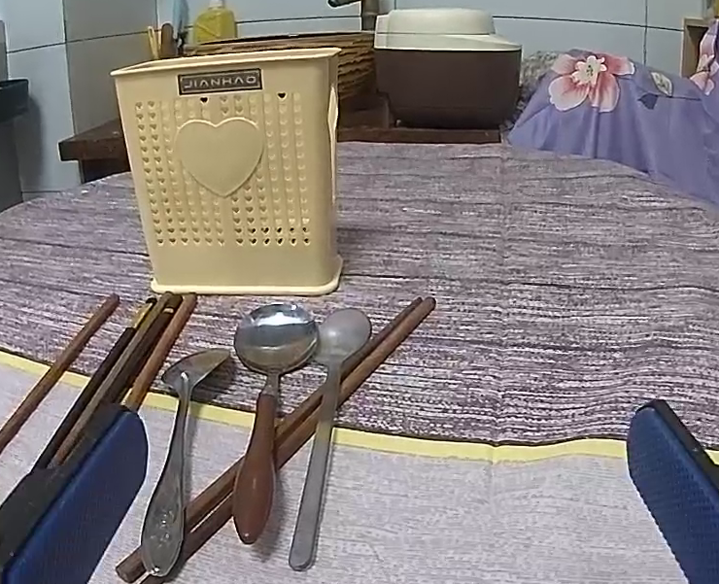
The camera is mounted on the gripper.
Prompt: Has the spot at pixel [31, 513] got more than 17 cm of space between it and the camera?
Response: no

Prompt: Has the cream perforated holder at [233, 185] got more than 47 cm of space between it and the camera?
Response: no

Prompt: Has the spot at pixel [415, 259] got more than 60 cm of space between it and the camera?
Response: no

Prompt: Has the spot at pixel [458, 274] got more than 90 cm of space between it and the camera?
Response: no

Prompt: Has the spot at pixel [279, 424] got more than 40 cm of space between it and the camera?
Response: no

